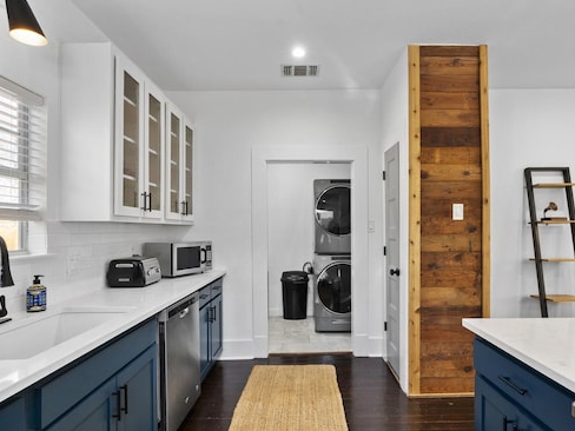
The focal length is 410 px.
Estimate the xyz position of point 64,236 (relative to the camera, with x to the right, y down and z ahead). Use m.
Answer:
(-1.29, 0.12, 2.47)

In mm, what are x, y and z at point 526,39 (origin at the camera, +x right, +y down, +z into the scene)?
(1784, -1315, 3024)

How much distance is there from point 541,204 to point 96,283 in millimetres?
4005

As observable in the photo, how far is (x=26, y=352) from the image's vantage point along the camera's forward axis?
1.88 meters

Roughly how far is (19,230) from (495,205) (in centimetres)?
387

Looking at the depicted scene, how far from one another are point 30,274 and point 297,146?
103 inches

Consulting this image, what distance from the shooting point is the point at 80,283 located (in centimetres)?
262

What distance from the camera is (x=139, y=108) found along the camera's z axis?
9.12 ft

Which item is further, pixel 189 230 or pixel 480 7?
pixel 189 230

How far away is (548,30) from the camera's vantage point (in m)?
2.87

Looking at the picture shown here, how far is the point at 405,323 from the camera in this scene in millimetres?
3125

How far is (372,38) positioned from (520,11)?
3.16ft

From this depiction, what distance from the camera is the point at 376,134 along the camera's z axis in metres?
4.10

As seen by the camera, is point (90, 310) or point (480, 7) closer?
point (90, 310)

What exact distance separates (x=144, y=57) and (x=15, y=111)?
155 centimetres

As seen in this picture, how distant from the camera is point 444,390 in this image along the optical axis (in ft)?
9.85

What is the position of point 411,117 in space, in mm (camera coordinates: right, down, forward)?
(920, -725, 3019)

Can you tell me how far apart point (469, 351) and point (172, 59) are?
3285 mm

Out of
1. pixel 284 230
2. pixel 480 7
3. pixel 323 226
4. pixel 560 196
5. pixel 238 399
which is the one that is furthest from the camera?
pixel 284 230

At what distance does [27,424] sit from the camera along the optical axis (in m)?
1.21

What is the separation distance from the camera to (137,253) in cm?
352

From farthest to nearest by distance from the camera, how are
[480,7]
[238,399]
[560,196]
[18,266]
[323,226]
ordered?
[323,226], [560,196], [238,399], [480,7], [18,266]

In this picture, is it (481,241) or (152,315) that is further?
(481,241)
